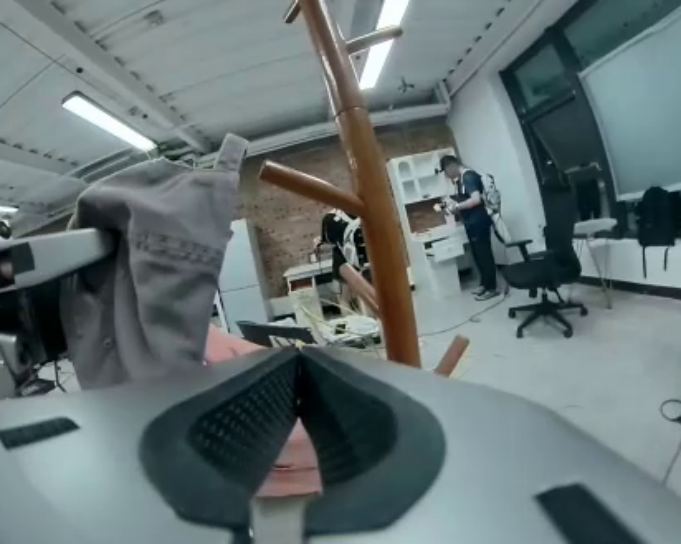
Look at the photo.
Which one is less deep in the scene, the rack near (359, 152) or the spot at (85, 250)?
The spot at (85, 250)
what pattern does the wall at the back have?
brick pattern
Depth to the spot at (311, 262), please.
About 3.24 metres
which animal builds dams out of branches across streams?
a beaver
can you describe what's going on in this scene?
a gripper is close to a wooden stand with pegs in a bright indoor room, with a grey garment hanging at the left. two people are busy near white furniture in the background. there's also an office chair and big windows on the right.
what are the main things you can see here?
wooden stand, grey garment, gripper, two people, office chair, white shelves, windows, ceiling lights
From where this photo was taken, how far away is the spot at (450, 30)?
About 1.70 metres
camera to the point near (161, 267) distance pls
About 0.12 metres
